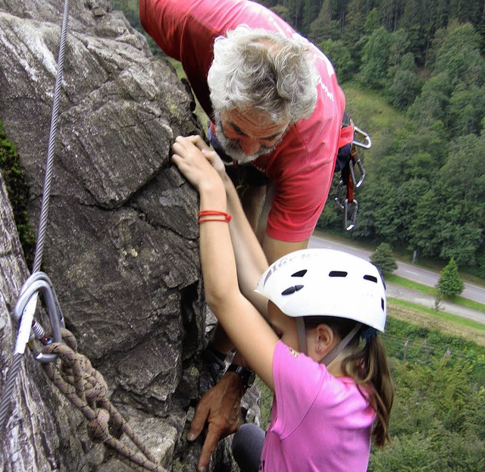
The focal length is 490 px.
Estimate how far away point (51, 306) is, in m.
1.775
